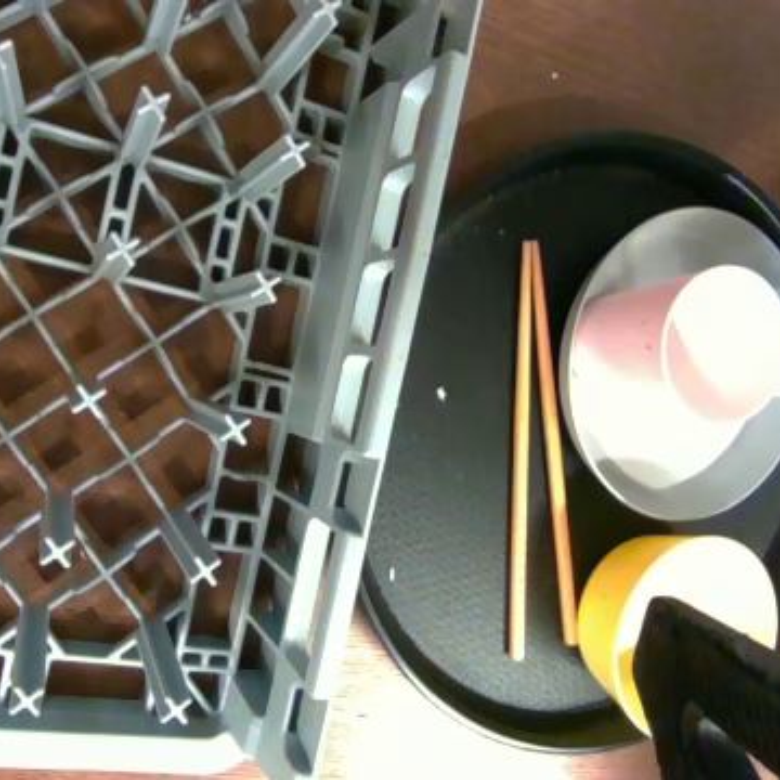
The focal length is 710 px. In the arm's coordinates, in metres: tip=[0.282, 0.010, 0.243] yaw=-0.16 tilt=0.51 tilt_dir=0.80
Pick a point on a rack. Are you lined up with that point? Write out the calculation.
Rack: pixel (35, 323)
Going straight down, the gripper lands at: (131, 440)
Offset right in the image ~ -0.042 m
Offset up in the image ~ 0.054 m
Image right, in the arm's axes = (cos(yaw), sin(yaw)) = (cos(-0.16), sin(-0.16)) = (0.987, -0.159)
Image up, in the arm's axes = (-sin(yaw), cos(yaw)) = (0.159, 0.987)
Move = offset right * image right + offset up * image up = -0.042 * (0.987, -0.159) + 0.054 * (0.159, 0.987) = (-0.033, 0.060) m
Goal = tip + move = (0.282, 0.010) + (-0.033, 0.060) = (0.249, 0.070) m
Distance to move = sqrt((-0.033)**2 + 0.060**2) = 0.068 m
Lined up (within 0.02 m)? 0.068 >= 0.02, so no
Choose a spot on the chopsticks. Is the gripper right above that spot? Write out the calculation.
Chopsticks: pixel (521, 434)
Going straight down, the gripper lands at: (131, 440)
Offset right in the image ~ 0.217 m
Offset up in the image ~ -0.002 m
Image right, in the arm's axes = (cos(yaw), sin(yaw)) = (cos(-0.16), sin(-0.16)) = (0.987, -0.159)
Image up, in the arm's axes = (-sin(yaw), cos(yaw)) = (0.159, 0.987)
Move = offset right * image right + offset up * image up = 0.217 * (0.987, -0.159) + (-0.002) * (0.159, 0.987) = (0.214, -0.036) m
Goal = tip + move = (0.282, 0.010) + (0.214, -0.036) = (0.496, -0.026) m
Distance to move = sqrt(0.214**2 + (-0.036)**2) = 0.217 m
Lined up (within 0.02 m)? 0.217 >= 0.02, so no
